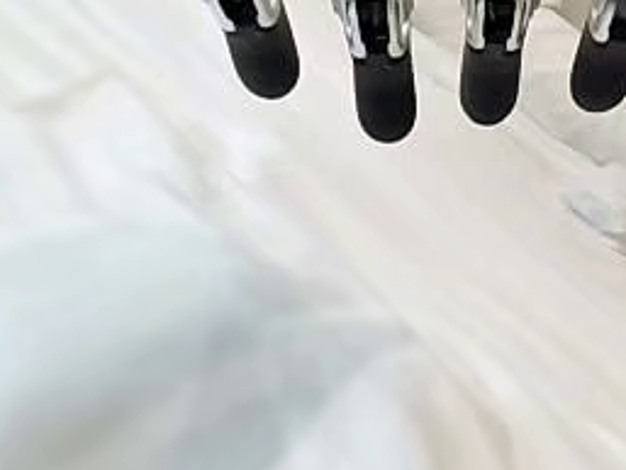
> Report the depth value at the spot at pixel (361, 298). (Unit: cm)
It's 30.3 cm away.
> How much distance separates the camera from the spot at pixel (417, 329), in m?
Its depth is about 0.299 m.
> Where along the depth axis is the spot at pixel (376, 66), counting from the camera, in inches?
It's 7.3 in away.
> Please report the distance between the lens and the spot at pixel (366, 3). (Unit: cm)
It's 17.2 cm away.
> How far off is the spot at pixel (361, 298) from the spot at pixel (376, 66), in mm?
Just about 134 mm.
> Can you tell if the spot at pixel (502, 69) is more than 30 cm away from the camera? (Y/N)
N.
